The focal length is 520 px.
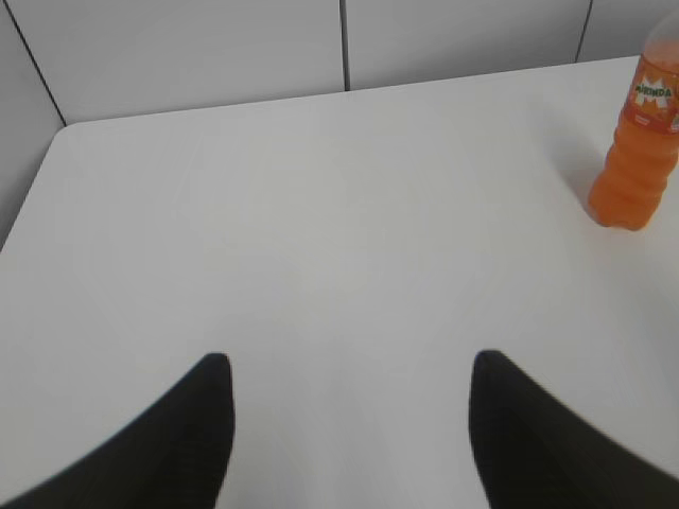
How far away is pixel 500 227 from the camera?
19.26 inches

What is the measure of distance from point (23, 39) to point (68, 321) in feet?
1.290

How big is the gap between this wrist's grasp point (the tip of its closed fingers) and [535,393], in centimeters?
4.1

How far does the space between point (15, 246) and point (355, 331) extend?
351 mm

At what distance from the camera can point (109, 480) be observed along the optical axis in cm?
7.2

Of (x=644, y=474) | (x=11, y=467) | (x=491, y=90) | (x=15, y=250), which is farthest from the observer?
(x=491, y=90)

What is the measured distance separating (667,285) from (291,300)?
0.308 m

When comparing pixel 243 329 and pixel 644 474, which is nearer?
pixel 644 474

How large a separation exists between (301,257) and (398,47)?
0.396 m

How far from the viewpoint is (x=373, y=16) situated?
2.281ft

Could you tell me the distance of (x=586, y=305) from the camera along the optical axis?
1.370 ft

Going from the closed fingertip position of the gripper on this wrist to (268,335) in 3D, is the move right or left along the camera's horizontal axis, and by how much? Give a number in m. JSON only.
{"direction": "left", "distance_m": 0.059}

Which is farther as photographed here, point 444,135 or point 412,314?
point 444,135

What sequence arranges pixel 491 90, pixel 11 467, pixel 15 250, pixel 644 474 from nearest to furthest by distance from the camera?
pixel 644 474 < pixel 11 467 < pixel 15 250 < pixel 491 90

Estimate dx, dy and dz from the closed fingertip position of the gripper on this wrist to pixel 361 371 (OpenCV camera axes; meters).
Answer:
(0.013, 0.065, 0.268)

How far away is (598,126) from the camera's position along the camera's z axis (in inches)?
23.66

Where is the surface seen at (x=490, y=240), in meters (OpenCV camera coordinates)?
(0.138, 0.003, 0.478)

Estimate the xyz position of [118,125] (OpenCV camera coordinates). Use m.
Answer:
(-0.286, -0.144, 0.679)

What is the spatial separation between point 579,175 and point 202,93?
19.38 inches

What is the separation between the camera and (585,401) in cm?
36.1

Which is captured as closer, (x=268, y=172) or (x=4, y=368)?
(x=4, y=368)

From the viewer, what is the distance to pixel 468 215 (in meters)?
0.504

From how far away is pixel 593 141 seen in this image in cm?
57.9

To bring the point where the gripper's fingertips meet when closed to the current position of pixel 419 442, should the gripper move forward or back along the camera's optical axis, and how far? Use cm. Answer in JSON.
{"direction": "forward", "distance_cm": 22.8}

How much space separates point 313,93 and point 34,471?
568mm

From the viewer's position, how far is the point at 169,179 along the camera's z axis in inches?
22.94

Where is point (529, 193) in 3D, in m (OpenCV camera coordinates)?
(0.190, -0.043, 0.523)
